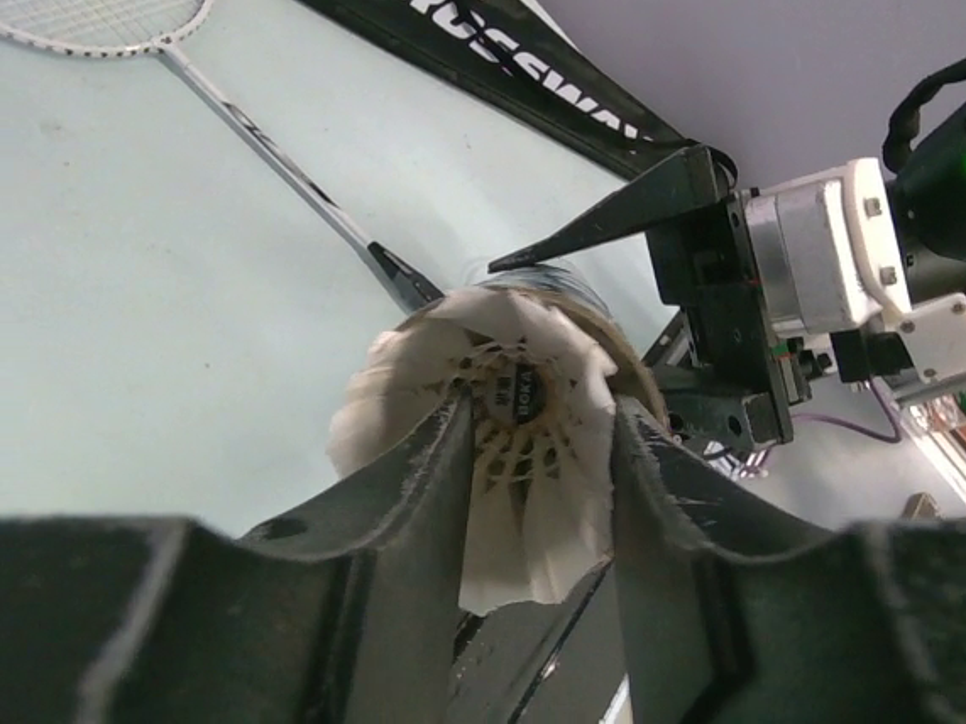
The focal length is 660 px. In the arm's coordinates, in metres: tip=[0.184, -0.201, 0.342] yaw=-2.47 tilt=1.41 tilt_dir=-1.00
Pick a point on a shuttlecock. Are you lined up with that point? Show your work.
Shuttlecock: at (535, 372)
Where the gripper would land, going straight down: (538, 401)
Error right in the image ≈ -0.001 m
Error up in the image ≈ 0.006 m
Image right, in the arm's axes = (cos(yaw), sin(yaw)) = (cos(-2.47), sin(-2.47)) = (-0.783, -0.622)
Image up, in the arm's axes = (-sin(yaw), cos(yaw)) = (0.622, -0.783)
Move = error right × image right + error up × image up = -0.001 × (-0.783, -0.622) + 0.006 × (0.622, -0.783) = (0.005, -0.004) m
Target = tip + move = (0.184, -0.201) + (0.005, -0.004) = (0.189, -0.205) m
Distance to move = √(0.005² + (-0.004)²) = 0.006 m
Lined up (within 0.02 m)? 0.006 < 0.02, so yes
